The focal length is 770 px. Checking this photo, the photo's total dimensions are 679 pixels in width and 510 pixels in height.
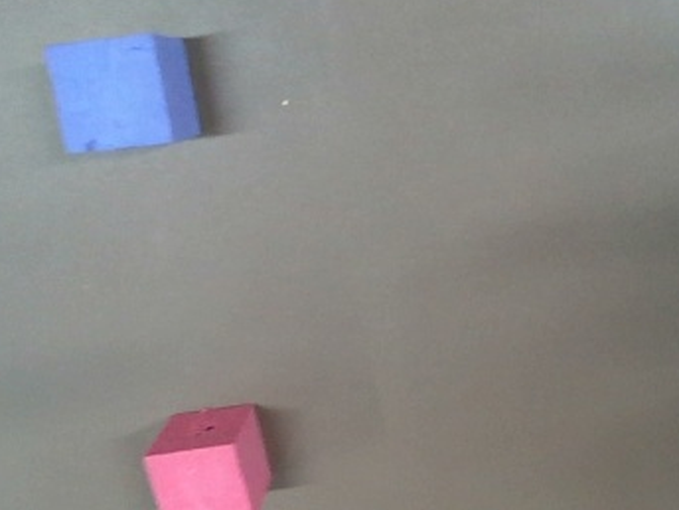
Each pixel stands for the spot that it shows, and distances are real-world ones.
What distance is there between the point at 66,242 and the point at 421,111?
24.8cm

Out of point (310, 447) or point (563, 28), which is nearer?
point (563, 28)

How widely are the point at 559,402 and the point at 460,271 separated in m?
0.12

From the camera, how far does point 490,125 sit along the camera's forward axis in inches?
18.81

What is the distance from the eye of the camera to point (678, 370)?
0.50 m

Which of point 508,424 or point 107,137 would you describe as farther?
point 508,424

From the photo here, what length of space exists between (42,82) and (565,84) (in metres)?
0.32

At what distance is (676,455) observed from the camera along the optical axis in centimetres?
51.8

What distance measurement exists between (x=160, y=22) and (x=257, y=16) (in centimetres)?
5.9

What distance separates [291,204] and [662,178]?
238 mm

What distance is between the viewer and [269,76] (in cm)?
48.4

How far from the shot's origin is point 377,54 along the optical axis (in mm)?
475

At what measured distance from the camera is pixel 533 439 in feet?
1.73

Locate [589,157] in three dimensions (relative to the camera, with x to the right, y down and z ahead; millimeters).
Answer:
(159, -62, 476)

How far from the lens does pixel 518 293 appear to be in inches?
19.75

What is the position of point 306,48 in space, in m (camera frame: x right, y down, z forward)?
(-0.019, -0.125, 0.478)

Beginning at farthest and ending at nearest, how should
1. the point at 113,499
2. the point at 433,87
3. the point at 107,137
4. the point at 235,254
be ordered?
the point at 113,499 > the point at 235,254 > the point at 433,87 > the point at 107,137

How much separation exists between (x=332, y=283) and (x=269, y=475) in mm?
150

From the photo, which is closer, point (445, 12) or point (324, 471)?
point (445, 12)

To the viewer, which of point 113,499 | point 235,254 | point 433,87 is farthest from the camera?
point 113,499

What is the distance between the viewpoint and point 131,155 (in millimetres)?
505

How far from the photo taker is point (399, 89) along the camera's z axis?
18.82 inches

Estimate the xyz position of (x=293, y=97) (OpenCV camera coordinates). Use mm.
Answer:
(-28, -97, 486)
